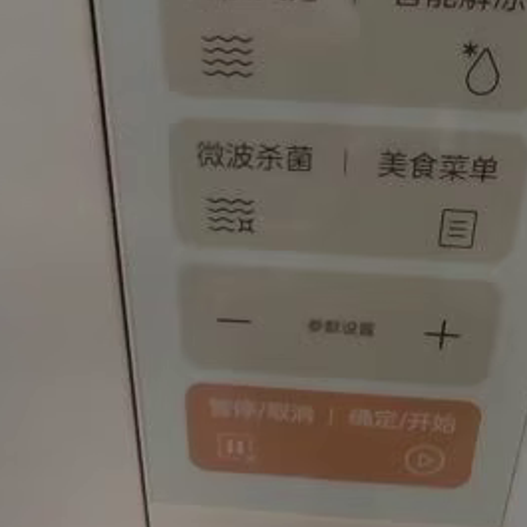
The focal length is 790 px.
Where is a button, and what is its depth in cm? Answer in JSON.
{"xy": [249, 321], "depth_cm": 14.7}
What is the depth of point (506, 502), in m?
0.17
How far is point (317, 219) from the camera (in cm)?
13.5
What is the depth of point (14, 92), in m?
0.13
